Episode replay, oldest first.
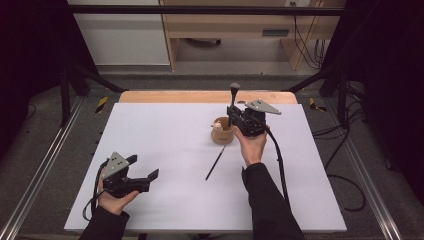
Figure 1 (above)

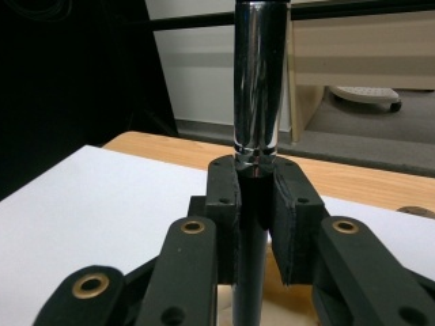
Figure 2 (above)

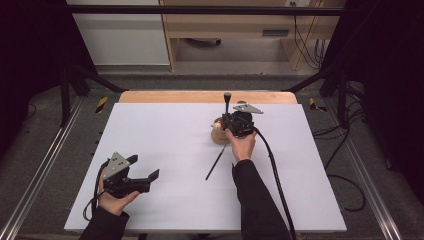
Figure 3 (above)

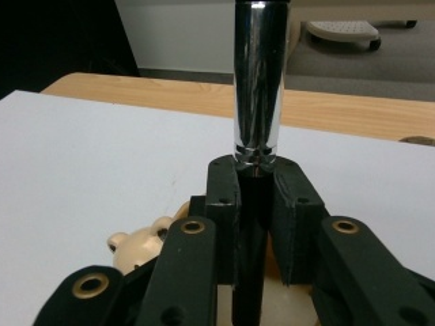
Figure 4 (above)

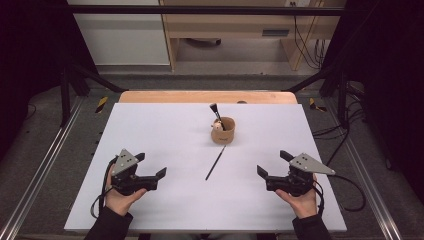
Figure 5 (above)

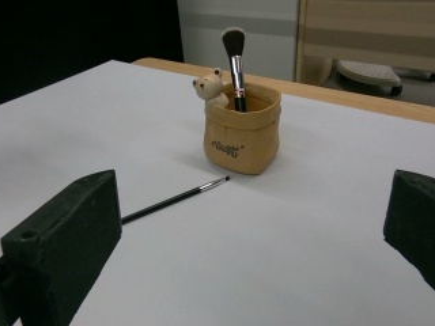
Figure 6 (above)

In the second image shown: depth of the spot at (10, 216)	43 cm
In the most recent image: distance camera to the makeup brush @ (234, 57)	32 cm
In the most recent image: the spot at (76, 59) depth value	137 cm
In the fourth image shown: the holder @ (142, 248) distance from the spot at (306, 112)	29 cm
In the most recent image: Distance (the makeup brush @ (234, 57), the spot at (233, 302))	24 cm
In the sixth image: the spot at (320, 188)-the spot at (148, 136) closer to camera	the spot at (320, 188)
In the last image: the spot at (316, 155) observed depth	34 cm
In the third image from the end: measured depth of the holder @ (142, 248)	8 cm
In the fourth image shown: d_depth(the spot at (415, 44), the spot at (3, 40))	45 cm
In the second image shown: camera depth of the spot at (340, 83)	132 cm
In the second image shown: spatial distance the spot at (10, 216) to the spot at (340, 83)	131 cm
